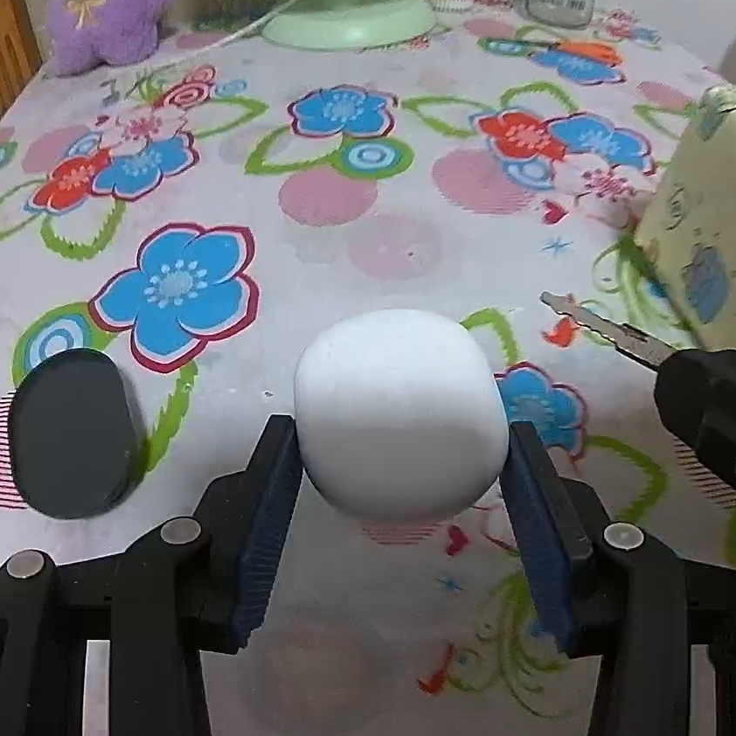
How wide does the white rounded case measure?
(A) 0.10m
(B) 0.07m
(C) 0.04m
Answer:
(C)
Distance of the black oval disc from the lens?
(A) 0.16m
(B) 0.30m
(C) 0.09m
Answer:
(A)
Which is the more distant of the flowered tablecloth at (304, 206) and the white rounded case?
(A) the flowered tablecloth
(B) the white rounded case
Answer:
(A)
